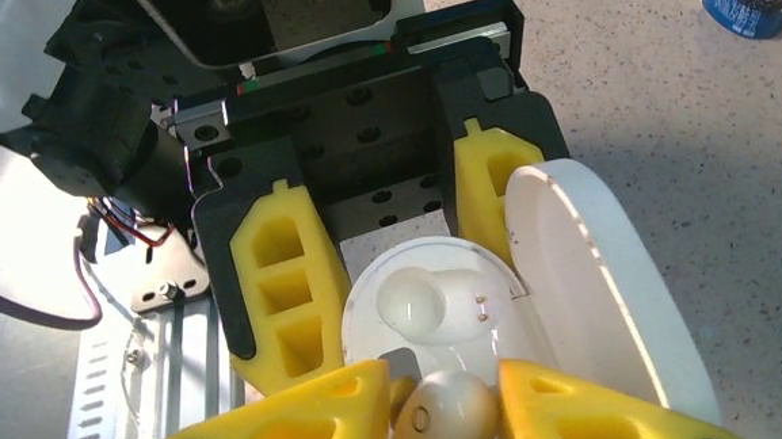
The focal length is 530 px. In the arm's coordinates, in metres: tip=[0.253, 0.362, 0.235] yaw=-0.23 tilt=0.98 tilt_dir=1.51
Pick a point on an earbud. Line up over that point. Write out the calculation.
Earbud: at (441, 420)
Going straight down, the gripper lands at: (443, 386)
Offset right in the image ~ 0.001 m
Offset up in the image ~ -0.006 m
Image right, in the arm's axes = (cos(yaw), sin(yaw)) = (cos(-0.23), sin(-0.23)) = (0.974, -0.228)
Image up, in the arm's axes = (-sin(yaw), cos(yaw)) = (0.228, 0.974)
Move = offset right * image right + offset up * image up = 0.001 * (0.974, -0.228) + (-0.006) * (0.228, 0.974) = (0.000, -0.006) m
Goal = tip + move = (0.253, 0.362) + (0.000, -0.006) = (0.253, 0.356) m
Distance to move = sqrt(0.000**2 + (-0.006)**2) = 0.006 m
Lined up before moving (within 0.02 m)? 0.006 < 0.02, so yes
